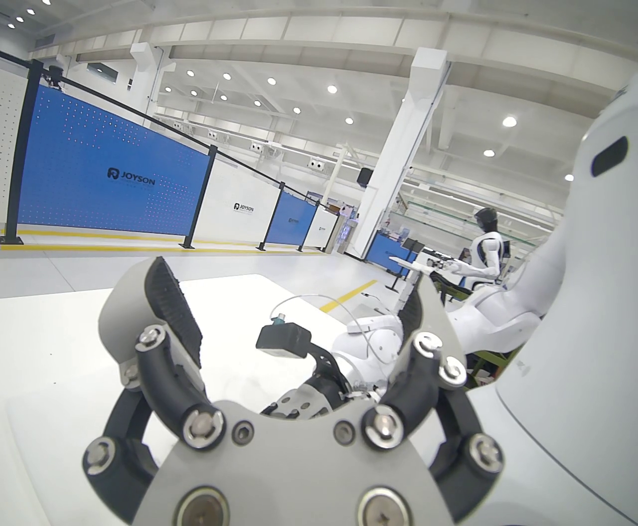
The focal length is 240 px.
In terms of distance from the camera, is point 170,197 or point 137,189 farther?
point 170,197

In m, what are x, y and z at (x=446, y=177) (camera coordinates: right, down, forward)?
(3.874, -2.370, 6.230)

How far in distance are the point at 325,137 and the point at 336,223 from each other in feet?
9.410

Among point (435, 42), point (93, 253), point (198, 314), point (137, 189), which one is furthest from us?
point (435, 42)

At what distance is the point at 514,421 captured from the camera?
0.706ft

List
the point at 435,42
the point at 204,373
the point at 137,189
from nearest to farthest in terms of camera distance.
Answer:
the point at 204,373, the point at 137,189, the point at 435,42

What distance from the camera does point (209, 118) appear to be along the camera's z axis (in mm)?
7160

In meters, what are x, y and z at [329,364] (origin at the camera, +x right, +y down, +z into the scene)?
(0.032, 0.118, 0.282)

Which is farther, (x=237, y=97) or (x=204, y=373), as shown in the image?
(x=237, y=97)

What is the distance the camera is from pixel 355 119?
254.66 inches

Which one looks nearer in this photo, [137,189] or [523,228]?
[137,189]

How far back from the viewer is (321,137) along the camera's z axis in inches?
267.81

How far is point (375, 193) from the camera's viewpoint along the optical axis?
436.1cm

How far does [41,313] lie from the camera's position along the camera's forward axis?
0.369m

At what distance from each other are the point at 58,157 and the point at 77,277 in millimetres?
841

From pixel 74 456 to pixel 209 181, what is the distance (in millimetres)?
2736

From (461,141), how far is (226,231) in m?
6.431

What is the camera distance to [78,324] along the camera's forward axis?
15.17 inches

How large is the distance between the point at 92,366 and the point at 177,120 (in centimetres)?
882.4

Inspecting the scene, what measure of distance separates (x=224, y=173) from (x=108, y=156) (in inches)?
45.84

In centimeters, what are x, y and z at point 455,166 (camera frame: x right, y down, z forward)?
(410.5, -267.9, 620.4)

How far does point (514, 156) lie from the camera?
5.591 metres

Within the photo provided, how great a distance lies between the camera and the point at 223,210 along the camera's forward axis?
2958 millimetres
